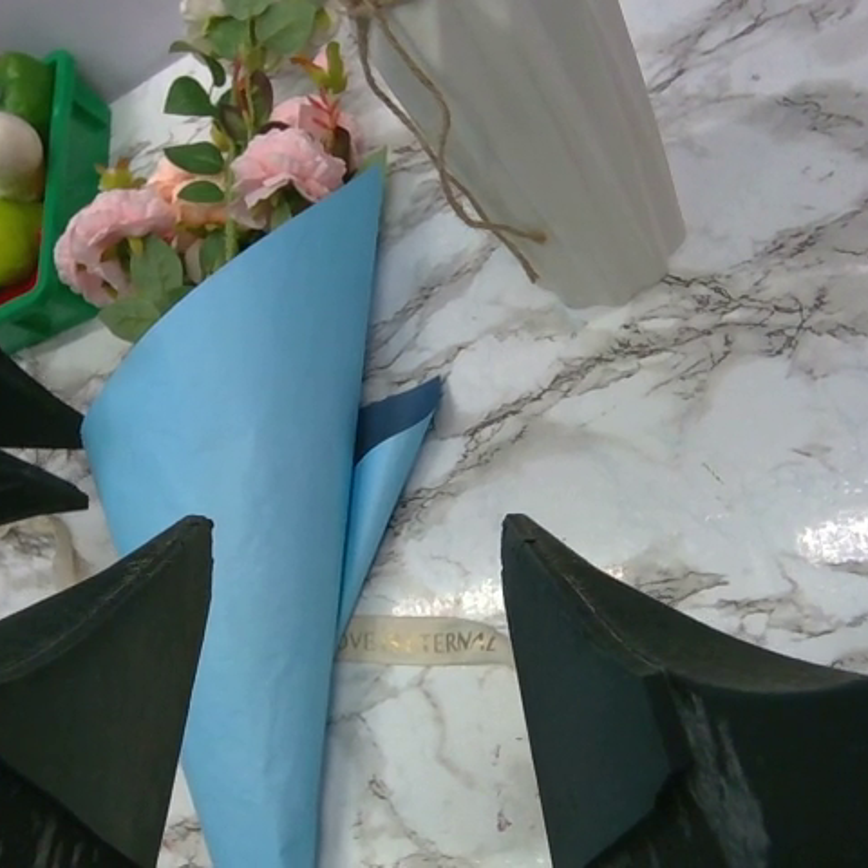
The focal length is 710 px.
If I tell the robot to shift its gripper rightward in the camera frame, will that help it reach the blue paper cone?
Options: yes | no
no

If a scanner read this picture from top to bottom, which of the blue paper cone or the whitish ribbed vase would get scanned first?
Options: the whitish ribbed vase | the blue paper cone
the whitish ribbed vase

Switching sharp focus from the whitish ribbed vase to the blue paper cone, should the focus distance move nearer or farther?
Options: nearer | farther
farther

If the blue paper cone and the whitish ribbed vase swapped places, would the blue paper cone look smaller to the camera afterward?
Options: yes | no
no

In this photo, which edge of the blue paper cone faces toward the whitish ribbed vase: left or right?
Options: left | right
right

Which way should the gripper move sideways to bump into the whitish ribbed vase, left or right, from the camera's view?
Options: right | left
right

